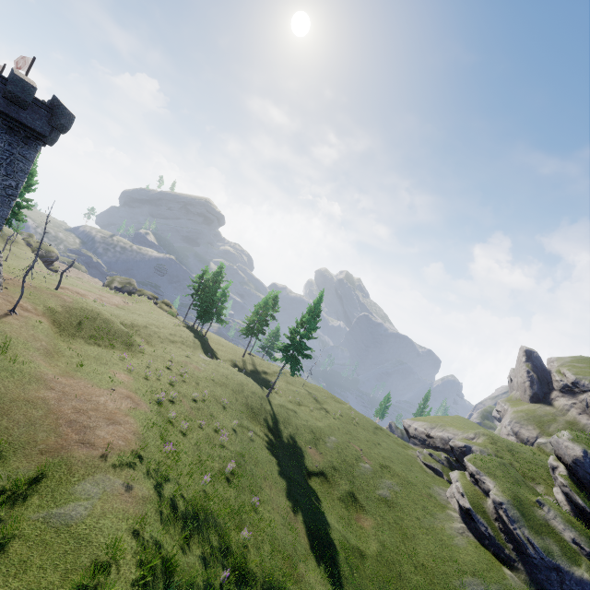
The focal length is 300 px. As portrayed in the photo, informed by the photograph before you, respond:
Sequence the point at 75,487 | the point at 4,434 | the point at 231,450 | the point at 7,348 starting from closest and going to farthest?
the point at 75,487 < the point at 4,434 < the point at 7,348 < the point at 231,450

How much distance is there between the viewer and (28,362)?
17438mm

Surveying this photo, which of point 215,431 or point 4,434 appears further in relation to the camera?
point 215,431

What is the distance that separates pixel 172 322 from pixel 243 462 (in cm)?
2912

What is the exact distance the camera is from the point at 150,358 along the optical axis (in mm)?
30031

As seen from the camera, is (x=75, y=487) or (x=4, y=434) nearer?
(x=75, y=487)

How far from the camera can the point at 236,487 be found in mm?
19953

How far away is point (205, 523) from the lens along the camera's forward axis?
14.4m

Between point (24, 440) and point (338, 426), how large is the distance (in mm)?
35604

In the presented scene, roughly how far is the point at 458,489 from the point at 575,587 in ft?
32.3

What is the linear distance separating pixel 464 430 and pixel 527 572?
24187 millimetres

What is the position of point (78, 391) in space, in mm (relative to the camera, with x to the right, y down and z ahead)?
(-12847, 5725, 17531)

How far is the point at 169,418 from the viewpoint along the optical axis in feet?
69.4

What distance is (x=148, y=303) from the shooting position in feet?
194

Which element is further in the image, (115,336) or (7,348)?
(115,336)

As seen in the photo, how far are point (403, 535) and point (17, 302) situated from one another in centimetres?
3700

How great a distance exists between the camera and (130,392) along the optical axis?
20406 millimetres

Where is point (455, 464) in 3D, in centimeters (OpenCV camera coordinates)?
(2295, 2414, 4209)

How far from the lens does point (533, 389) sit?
59.0 metres

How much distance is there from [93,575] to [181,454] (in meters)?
9.64

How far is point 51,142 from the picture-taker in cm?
2369

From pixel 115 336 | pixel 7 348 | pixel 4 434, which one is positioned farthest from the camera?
pixel 115 336

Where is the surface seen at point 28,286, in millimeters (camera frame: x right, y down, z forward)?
(-25430, -834, 28109)
